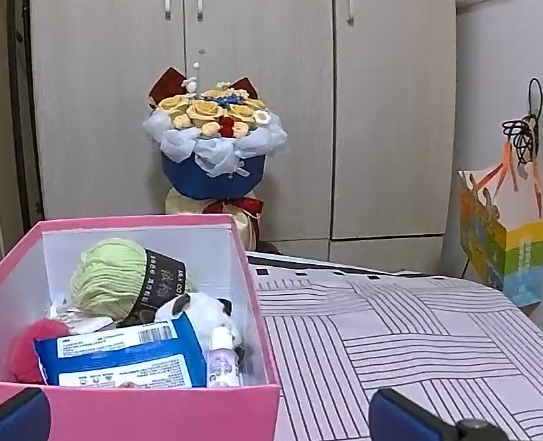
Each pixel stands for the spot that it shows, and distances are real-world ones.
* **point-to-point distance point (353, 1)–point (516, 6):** 0.40 metres.
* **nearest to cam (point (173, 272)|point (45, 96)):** Point (173, 272).
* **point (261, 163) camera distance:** 0.99 metres.
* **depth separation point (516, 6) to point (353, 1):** 0.16 metres.
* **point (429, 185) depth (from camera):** 1.33 metres.
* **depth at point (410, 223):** 1.35 metres.
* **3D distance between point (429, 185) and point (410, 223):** 0.12 metres.
